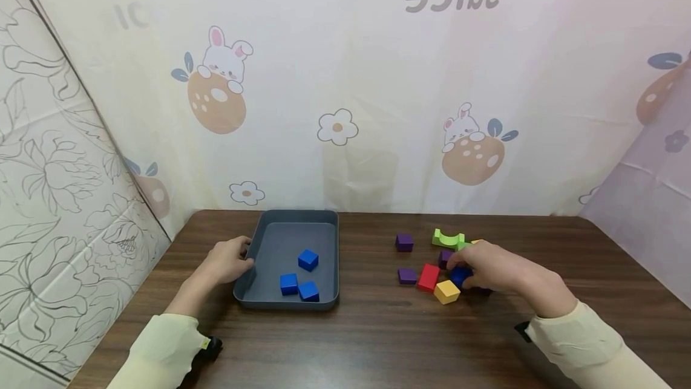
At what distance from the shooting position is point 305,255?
560 millimetres

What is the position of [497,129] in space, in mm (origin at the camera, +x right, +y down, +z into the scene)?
(303, -146, 598)

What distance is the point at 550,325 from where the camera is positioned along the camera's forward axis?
365mm

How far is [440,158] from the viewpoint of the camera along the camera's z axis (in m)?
0.652

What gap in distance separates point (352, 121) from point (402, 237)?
29.5 cm

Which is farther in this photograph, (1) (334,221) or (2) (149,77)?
(1) (334,221)

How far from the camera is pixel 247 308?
1.601ft

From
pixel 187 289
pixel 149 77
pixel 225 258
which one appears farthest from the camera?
pixel 149 77

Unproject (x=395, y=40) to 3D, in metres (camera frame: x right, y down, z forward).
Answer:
(0.086, -0.297, 0.508)

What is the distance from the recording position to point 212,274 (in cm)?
42.5

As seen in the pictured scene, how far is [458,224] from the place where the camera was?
0.684m

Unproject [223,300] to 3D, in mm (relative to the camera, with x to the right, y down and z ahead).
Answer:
(-227, 219, 502)

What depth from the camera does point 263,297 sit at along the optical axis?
1.673 feet

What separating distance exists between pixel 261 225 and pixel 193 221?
0.625 ft

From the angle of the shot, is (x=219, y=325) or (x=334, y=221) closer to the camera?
(x=219, y=325)

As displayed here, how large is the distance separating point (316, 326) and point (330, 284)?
92 millimetres

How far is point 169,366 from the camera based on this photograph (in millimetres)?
336

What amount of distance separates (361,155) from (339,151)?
0.049 metres

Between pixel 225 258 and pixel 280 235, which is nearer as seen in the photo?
pixel 225 258

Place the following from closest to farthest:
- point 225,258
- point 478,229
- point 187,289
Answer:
1. point 187,289
2. point 225,258
3. point 478,229

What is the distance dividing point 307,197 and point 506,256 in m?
0.447

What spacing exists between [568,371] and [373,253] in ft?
1.131

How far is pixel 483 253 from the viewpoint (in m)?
0.449
